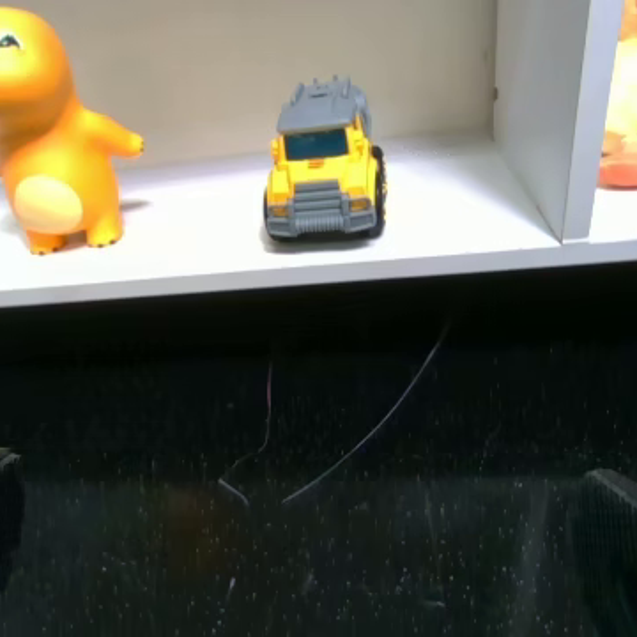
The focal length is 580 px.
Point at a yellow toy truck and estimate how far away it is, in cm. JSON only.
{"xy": [326, 191], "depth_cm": 28.4}
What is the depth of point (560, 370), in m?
0.334
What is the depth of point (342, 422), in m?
0.326
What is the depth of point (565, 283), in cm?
40.5
